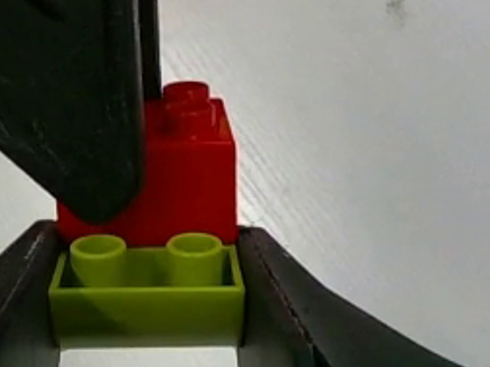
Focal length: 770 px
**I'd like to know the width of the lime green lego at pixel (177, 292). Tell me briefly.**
Looks like 16 mm.

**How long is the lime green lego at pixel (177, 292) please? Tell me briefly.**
Looks like 30 mm.

